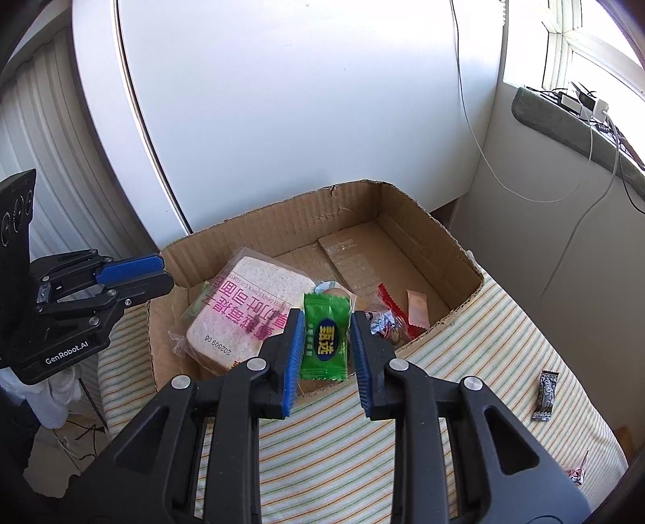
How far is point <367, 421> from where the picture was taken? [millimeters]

162 millimeters

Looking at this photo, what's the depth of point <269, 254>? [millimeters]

269 millimeters

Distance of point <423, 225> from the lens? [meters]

0.230 meters

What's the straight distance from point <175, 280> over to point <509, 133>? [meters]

0.657 meters

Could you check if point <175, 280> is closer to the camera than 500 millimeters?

yes

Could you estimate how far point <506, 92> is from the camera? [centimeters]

33.7 centimeters

